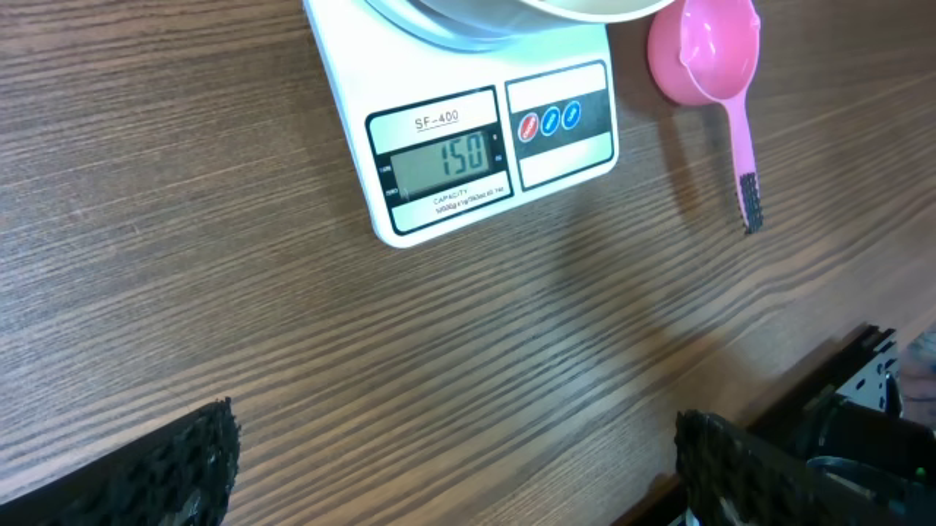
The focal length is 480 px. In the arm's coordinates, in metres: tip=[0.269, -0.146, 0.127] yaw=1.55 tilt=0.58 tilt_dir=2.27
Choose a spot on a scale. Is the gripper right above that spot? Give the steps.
Scale: at (478, 119)
Where the gripper would land: (334, 312)
Error right in the image ≈ 0.064 m
Error up in the image ≈ 0.090 m
Image right, in the arm's axes = (cos(yaw), sin(yaw)) = (cos(1.55), sin(1.55)) = (0.021, 1.000)
Image up, in the arm's axes = (-sin(yaw), cos(yaw)) = (-1.000, 0.021)
Move = error right × image right + error up × image up = 0.064 × (0.021, 1.000) + 0.090 × (-1.000, 0.021) = (-0.089, 0.066) m
Goal = tip + move = (0.269, -0.146) + (-0.089, 0.066) = (0.180, -0.080) m
Distance to move = √((-0.089)² + 0.066²) = 0.111 m
Lined up (within 0.02 m)? 0.111 ≥ 0.02, so no
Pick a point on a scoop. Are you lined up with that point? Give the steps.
Scoop: at (704, 48)
Where the gripper would land: (334, 312)
Error right in the image ≈ 0.234 m
Error up in the image ≈ 0.156 m
Image right, in the arm's axes = (cos(yaw), sin(yaw)) = (cos(1.55), sin(1.55)) = (0.021, 1.000)
Image up, in the arm's axes = (-sin(yaw), cos(yaw)) = (-1.000, 0.021)
Move = error right × image right + error up × image up = 0.234 × (0.021, 1.000) + 0.156 × (-1.000, 0.021) = (-0.151, 0.237) m
Goal = tip + move = (0.269, -0.146) + (-0.151, 0.237) = (0.118, 0.091) m
Distance to move = √((-0.151)² + 0.237²) = 0.281 m
Lined up (within 0.02 m)? 0.281 ≥ 0.02, so no
